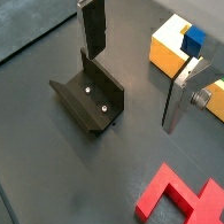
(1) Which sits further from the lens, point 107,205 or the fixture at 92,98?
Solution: the fixture at 92,98
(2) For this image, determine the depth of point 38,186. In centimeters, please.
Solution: 29.6 centimeters
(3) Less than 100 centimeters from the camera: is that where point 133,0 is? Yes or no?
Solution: yes
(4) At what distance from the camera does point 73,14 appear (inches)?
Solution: 19.8 inches
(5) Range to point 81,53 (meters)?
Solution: 0.371 meters
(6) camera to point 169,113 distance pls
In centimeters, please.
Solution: 12.9 centimeters
